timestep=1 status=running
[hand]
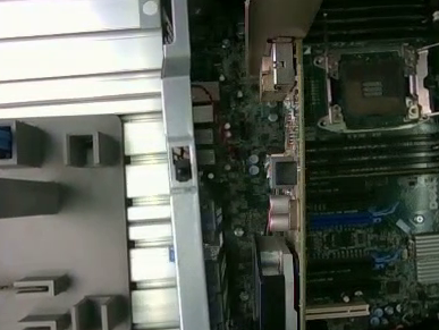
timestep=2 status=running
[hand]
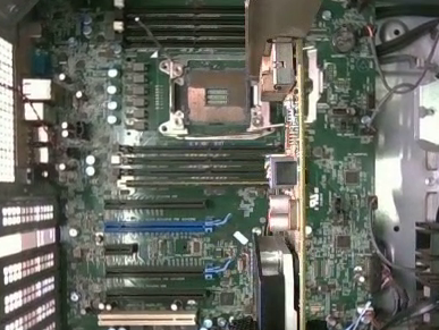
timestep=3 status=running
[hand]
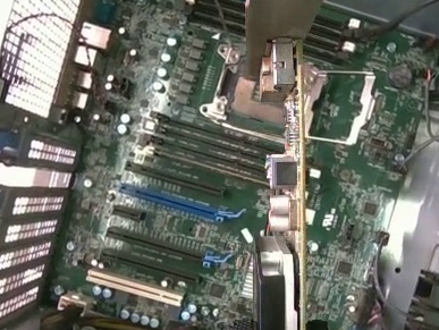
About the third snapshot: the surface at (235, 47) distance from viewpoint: 0.412 m.
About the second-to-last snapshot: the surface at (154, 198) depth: 0.406 m.
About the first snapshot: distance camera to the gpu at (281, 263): 0.137 m.
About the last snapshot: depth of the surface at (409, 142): 0.400 m.
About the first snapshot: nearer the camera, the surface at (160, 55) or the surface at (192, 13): The surface at (192, 13).
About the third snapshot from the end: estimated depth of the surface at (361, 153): 0.397 m.
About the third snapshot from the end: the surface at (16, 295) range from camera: 0.421 m.
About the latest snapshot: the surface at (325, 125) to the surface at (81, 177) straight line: 0.225 m.
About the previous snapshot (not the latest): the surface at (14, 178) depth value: 0.377 m.
